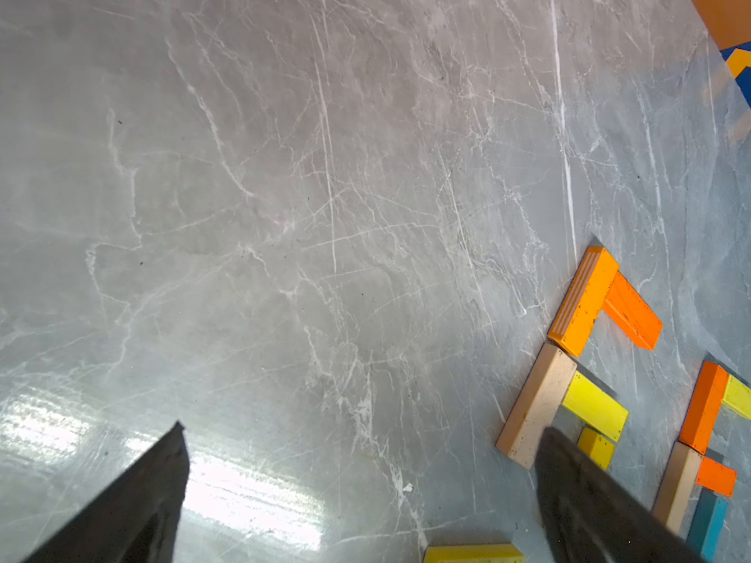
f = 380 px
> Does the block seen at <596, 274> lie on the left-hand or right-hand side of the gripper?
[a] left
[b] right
b
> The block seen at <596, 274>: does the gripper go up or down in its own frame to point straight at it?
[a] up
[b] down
b
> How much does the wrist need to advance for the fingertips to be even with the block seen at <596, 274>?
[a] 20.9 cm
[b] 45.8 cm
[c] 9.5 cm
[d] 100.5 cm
a
